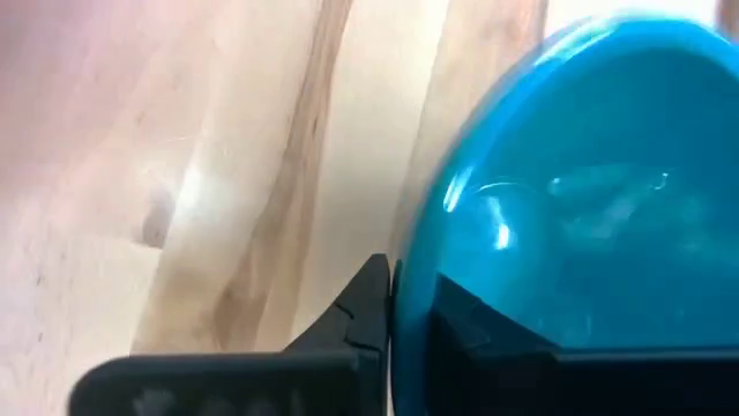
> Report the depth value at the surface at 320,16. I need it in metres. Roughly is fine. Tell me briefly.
The depth of the surface at 320,16 is 0.17 m.
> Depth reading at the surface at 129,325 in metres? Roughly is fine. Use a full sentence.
The image puts the surface at 129,325 at a depth of 0.14 m.
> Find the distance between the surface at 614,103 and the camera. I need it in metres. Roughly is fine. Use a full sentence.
The surface at 614,103 has a depth from the camera of 0.12 m.
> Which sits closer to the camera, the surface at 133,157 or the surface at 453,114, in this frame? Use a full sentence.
Out of the surface at 133,157 and the surface at 453,114, closest to the camera is the surface at 133,157.
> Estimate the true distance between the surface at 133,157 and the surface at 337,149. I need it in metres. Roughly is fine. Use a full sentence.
The actual distance between the surface at 133,157 and the surface at 337,149 is close to 0.08 m.
